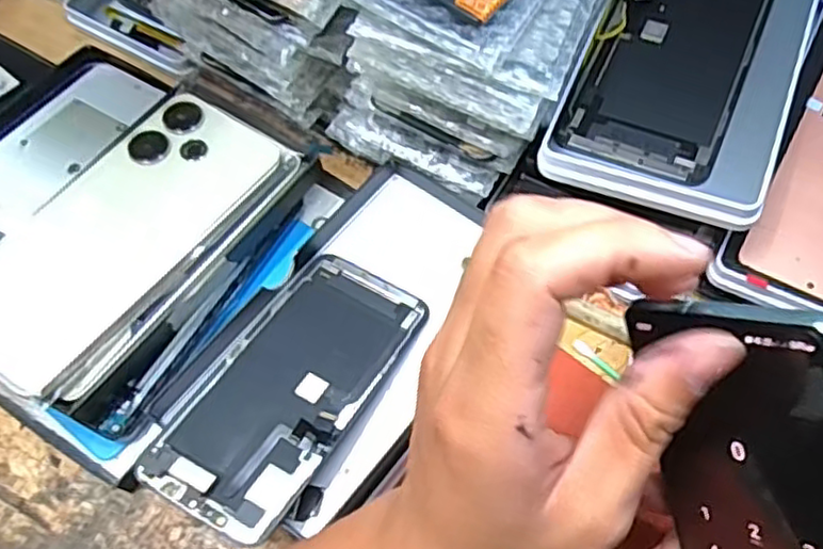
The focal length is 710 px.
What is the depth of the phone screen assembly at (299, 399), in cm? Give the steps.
Endpoints: (377, 279), (199, 520)
Actual size ≈ 13.8 cm
Size in the image = √((377 − 199)² + (520 − 279)²) = 300 px
Distance from the camera = focal length × actual size ÷ size in the image = 710 × 13.8 ÷ 300 = 32.7 cm
